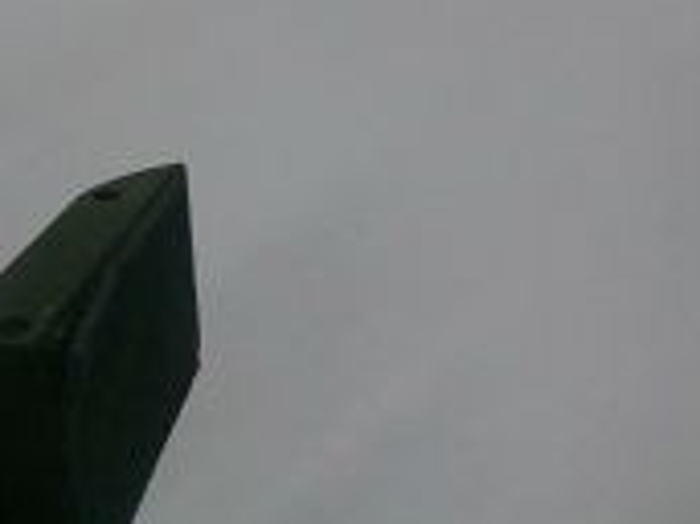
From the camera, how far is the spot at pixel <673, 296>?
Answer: Approx. 8.9 in
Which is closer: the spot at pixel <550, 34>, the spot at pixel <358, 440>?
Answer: The spot at pixel <358, 440>
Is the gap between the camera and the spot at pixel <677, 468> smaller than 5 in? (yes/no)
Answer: No
